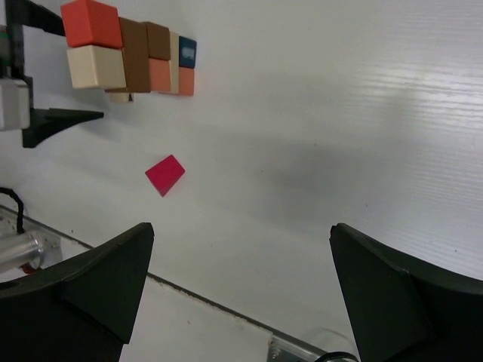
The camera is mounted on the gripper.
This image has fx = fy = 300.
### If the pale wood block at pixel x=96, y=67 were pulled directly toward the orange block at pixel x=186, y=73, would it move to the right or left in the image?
Right.

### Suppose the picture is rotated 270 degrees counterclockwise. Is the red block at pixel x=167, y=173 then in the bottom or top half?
Top.

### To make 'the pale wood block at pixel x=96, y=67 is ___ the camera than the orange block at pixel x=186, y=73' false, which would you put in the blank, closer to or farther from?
Farther from.

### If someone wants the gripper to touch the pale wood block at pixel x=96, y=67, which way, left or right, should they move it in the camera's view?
Left.

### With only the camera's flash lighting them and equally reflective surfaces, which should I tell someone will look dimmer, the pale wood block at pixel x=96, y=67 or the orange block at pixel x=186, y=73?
The orange block.

